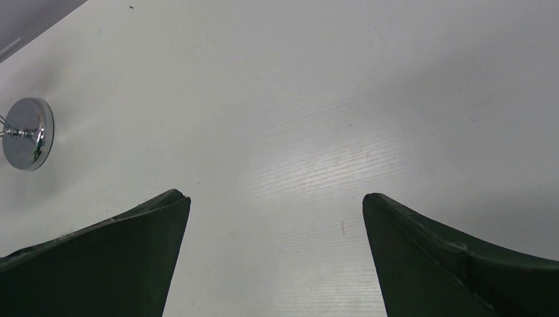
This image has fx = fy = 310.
depth of the spot at pixel 286,95 = 38.0 centimeters
front-most of the spot at pixel 161,15, the spot at pixel 503,238 = the spot at pixel 503,238
the spot at pixel 260,154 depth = 39.0 centimeters
